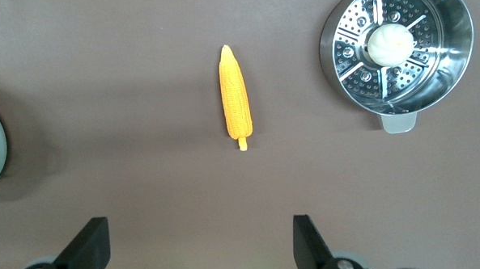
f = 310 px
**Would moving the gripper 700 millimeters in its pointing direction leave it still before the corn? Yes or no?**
no

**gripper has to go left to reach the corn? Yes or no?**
no

